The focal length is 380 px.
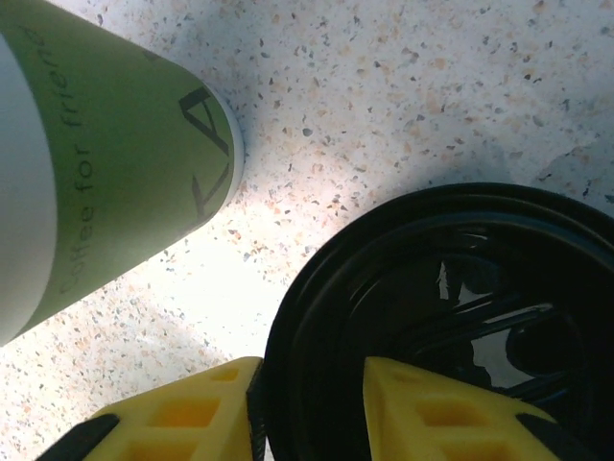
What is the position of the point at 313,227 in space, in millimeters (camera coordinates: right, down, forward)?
(2, -3, 148)

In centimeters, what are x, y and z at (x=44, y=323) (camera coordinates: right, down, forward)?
(-14.5, 4.9, 20.4)

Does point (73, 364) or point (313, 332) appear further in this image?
point (73, 364)

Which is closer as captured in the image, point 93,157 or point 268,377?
point 93,157

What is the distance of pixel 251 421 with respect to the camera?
7.2 centimetres

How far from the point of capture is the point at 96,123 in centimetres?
6.8

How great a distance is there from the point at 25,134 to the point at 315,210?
0.336 feet

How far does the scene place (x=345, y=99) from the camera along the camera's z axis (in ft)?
0.437

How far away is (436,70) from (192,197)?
3.49 inches

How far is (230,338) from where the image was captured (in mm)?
172

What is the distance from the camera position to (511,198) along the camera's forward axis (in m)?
0.083

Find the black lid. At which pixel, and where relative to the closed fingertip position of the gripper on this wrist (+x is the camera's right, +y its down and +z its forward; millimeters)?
(460, 317), offset (45, -10, 20)

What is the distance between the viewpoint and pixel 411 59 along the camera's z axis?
12.4 cm

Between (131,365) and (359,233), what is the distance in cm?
16.0

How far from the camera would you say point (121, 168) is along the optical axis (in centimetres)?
7.4

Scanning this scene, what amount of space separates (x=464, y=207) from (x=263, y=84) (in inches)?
3.58

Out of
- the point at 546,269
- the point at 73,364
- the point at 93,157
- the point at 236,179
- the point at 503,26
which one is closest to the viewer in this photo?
the point at 93,157

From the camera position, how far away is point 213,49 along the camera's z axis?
14.2 centimetres
